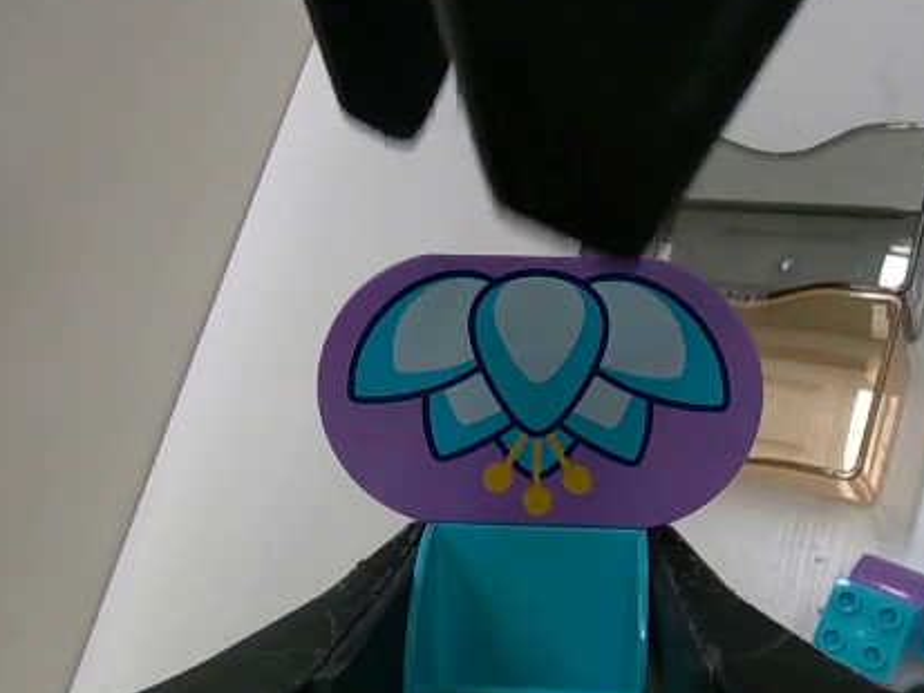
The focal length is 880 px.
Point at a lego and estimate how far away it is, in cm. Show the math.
Location: (864, 624)
Opposite edges: (824, 616), (905, 646)
Span in the image = √((905 − 824)² + (646 − 616)²) = 86 px
Actual span ≈ 3.1 cm
Depth = focal length × actual span / span in the image = 880 × 3.1 / 86 = 31.7 cm
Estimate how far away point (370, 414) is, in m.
0.12
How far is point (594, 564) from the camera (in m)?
0.12
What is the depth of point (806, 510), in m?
0.41
